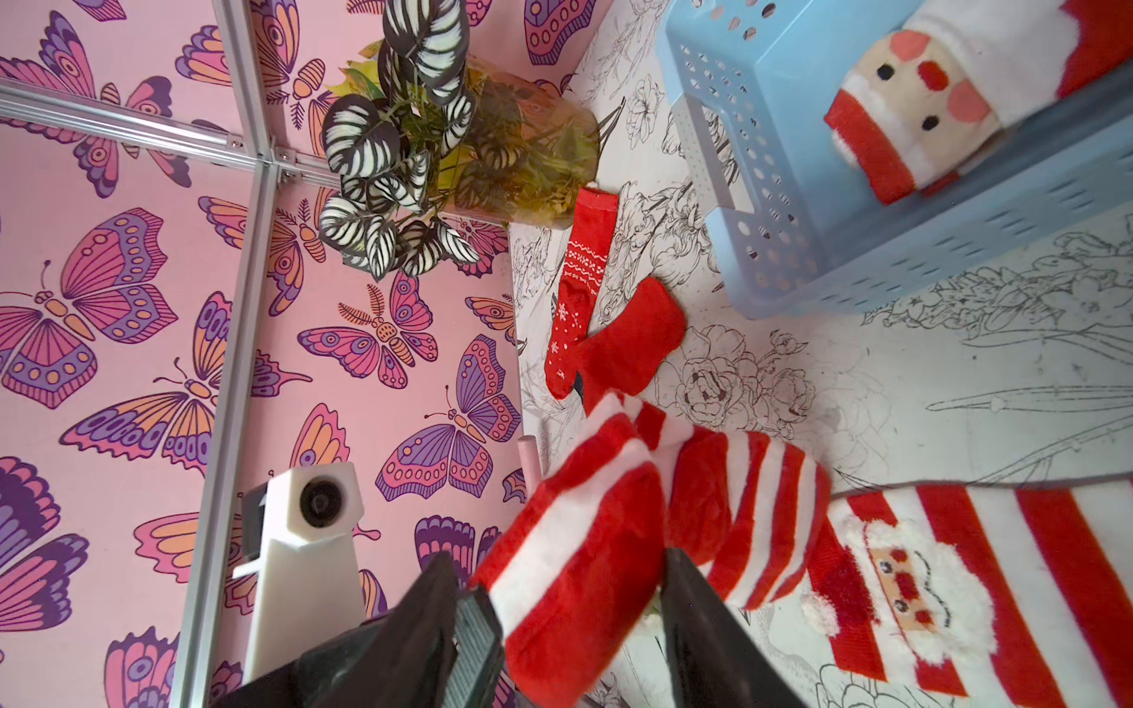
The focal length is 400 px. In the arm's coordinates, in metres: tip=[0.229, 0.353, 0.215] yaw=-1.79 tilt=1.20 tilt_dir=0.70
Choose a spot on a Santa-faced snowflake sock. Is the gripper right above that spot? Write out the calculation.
Santa-faced snowflake sock: at (595, 212)
Going straight down, the gripper lands at: (595, 567)
Offset right in the picture ≈ -0.273 m
Offset up in the picture ≈ 0.238 m
Picture right, in the arm's axes = (cos(yaw), sin(yaw)) = (cos(-1.79), sin(-1.79)) = (-0.217, -0.976)
Picture up, in the arm's axes = (-sin(yaw), cos(yaw)) = (0.976, -0.217)
Move = offset right × picture right + offset up × picture up = -0.273 × (-0.217, -0.976) + 0.238 × (0.976, -0.217) = (0.292, 0.215) m
New position = tip + move = (0.229, 0.353) + (0.292, 0.215) = (0.521, 0.568) m
Length of the move = √(0.292² + 0.215²) = 0.363 m
Lined up (within 0.02 m)? 0.363 ≥ 0.02, so no
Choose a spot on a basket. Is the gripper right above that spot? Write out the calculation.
Basket: at (757, 60)
Going straight down, the gripper lands at: (595, 567)
Offset right in the picture ≈ -0.076 m (measured in the arm's xy plane; from this camera angle, the point appears right of the landing spot)
Offset up in the picture ≈ 0.265 m
Picture right, in the arm's axes = (cos(yaw), sin(yaw)) = (cos(-1.79), sin(-1.79)) = (-0.217, -0.976)
Picture up, in the arm's axes = (-sin(yaw), cos(yaw)) = (0.976, -0.217)
Move = offset right × picture right + offset up × picture up = -0.076 × (-0.217, -0.976) + 0.265 × (0.976, -0.217) = (0.275, 0.017) m
New position = tip + move = (0.229, 0.353) + (0.275, 0.017) = (0.504, 0.370) m
Length of the move = √(0.275² + 0.017²) = 0.276 m
Lined up (within 0.02 m)? 0.276 ≥ 0.02, so no
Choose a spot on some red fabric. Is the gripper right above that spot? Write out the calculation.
Red fabric: at (619, 357)
Going straight down, the gripper lands at: (595, 567)
Offset right in the picture ≈ -0.240 m (measured in the arm's xy plane; from this camera angle, the point appears right of the landing spot)
Offset up in the picture ≈ 0.082 m
Picture right, in the arm's axes = (cos(yaw), sin(yaw)) = (cos(-1.79), sin(-1.79)) = (-0.217, -0.976)
Picture up, in the arm's axes = (-sin(yaw), cos(yaw)) = (0.976, -0.217)
Move = offset right × picture right + offset up × picture up = -0.240 × (-0.217, -0.976) + 0.082 × (0.976, -0.217) = (0.132, 0.216) m
New position = tip + move = (0.229, 0.353) + (0.132, 0.216) = (0.361, 0.569) m
Length of the move = √(0.132² + 0.216²) = 0.253 m
Lined up (within 0.02 m)? 0.253 ≥ 0.02, so no
